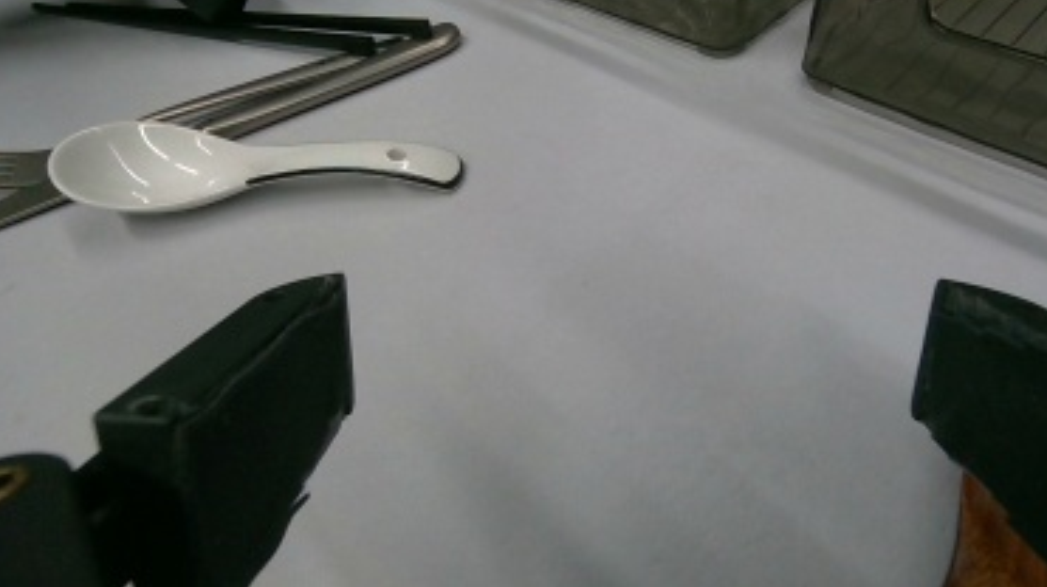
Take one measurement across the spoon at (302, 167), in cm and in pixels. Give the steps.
True span ≈ 13.3 cm
Edges: (49, 167), (461, 167)
Apparent span = 461 - 49 = 412 px
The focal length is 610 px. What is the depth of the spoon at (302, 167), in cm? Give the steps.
Distance from the camera = focal length · true span / apparent span = 610 · 13.3 / 412 = 19.7 cm
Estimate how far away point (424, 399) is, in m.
0.150
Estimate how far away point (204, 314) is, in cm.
17.6
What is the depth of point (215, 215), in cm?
20.5
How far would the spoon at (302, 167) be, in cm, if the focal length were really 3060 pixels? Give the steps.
Distance from the camera = focal length · true span / apparent span = 3060 · 13.3 / 412 = 98.8 cm
